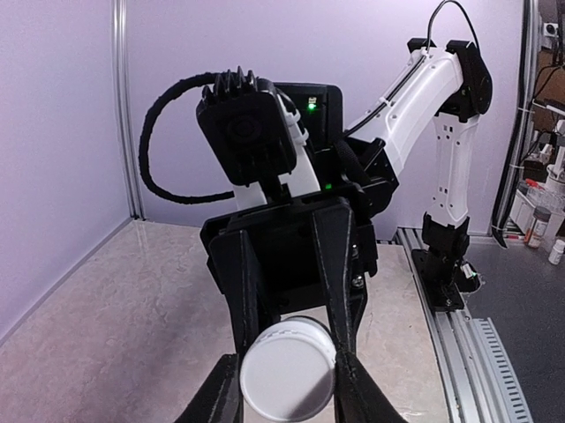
The estimated depth of pixel (x=237, y=271) from the camera is 14.4cm.
Looking through the camera, pixel (x=114, y=367) is about 36.8cm away.
Given pixel (x=301, y=350) and pixel (x=476, y=211), the farther one from the lens is pixel (x=476, y=211).
